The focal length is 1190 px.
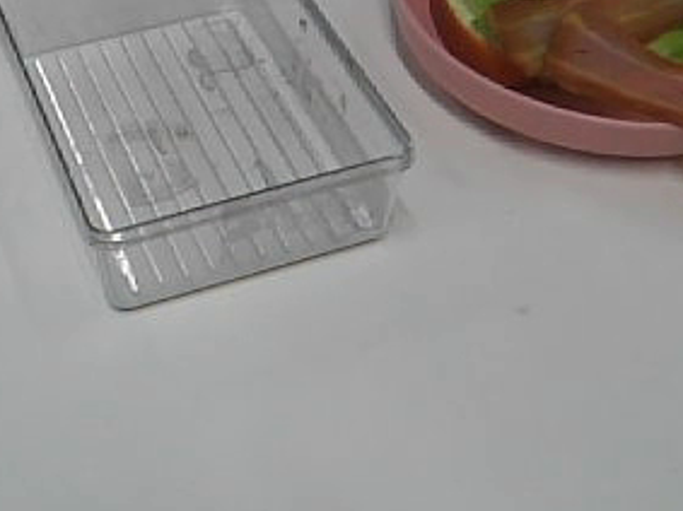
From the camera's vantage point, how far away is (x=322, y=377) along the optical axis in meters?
0.45

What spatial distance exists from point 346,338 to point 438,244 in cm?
6.5

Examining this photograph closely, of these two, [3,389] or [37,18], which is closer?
[3,389]

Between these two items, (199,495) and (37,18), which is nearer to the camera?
(199,495)

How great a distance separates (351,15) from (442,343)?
21.4 centimetres

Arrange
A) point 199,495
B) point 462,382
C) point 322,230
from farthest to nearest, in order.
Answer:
point 322,230, point 462,382, point 199,495

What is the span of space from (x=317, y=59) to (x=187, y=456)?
201 mm

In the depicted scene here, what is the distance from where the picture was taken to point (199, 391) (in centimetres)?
44.0

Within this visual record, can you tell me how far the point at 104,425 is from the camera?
0.43 meters

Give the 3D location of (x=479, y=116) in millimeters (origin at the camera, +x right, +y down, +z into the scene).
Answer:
(62, -63, 560)

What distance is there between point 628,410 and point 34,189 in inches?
10.23

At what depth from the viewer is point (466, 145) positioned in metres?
0.55

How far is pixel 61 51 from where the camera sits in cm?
57.5

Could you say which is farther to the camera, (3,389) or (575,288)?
(575,288)

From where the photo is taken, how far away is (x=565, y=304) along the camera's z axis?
0.48 m

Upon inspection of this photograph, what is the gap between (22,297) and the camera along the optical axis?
46.7cm

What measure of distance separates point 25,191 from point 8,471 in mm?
144

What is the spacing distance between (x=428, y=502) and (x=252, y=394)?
0.252ft

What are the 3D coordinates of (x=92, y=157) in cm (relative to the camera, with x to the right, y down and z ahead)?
(-11.1, -4.4, 52.5)

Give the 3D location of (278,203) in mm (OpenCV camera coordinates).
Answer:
(-24, -20, 455)

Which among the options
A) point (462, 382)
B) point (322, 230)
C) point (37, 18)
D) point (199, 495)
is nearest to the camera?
point (199, 495)

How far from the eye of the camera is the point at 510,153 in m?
0.54

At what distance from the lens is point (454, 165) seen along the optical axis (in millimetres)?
536
